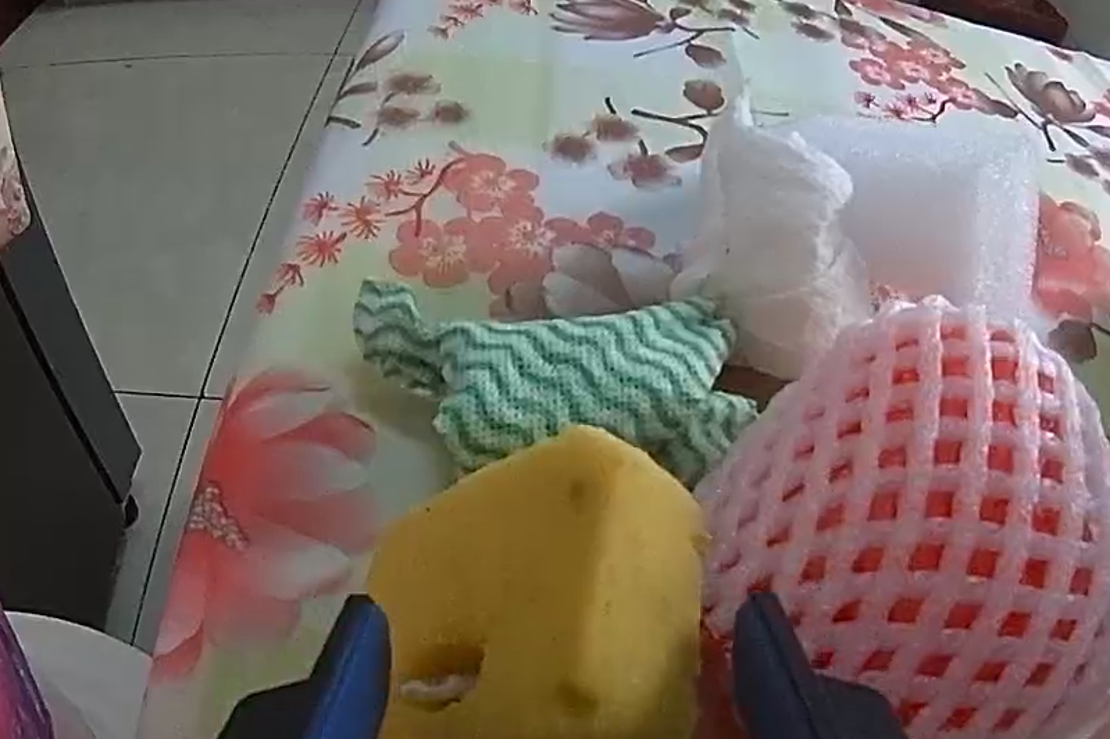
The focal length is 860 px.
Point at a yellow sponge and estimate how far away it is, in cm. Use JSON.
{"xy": [539, 592], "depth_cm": 11.5}
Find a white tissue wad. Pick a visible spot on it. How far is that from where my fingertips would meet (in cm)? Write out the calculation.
Where the fingertips would meet: at (559, 630), depth ≈ 13.1 cm
White tissue wad: at (771, 253), depth ≈ 18.7 cm
Ahead = object depth − fingertip depth = 18.7 − 13.1 = 5.6 cm
Right of the fingertips ≈ 4.7 cm
Down from the fingertips ≈ -6.9 cm
Total distance = √(ahead² + right² + down²) = √(5.6² + 4.7² + (-6.9)²) = 10.1 cm
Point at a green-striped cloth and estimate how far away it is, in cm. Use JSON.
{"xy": [639, 372], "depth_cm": 17.4}
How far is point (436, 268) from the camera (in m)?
0.23
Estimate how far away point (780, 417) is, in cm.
15.2
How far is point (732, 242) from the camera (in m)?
0.19
